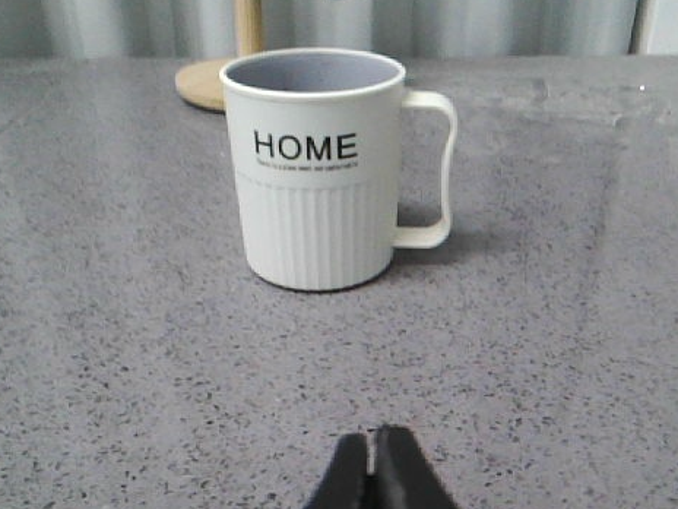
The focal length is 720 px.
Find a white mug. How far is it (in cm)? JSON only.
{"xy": [311, 113], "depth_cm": 29.7}
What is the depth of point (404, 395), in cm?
28.1
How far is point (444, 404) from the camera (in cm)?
27.7
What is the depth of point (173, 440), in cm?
25.9
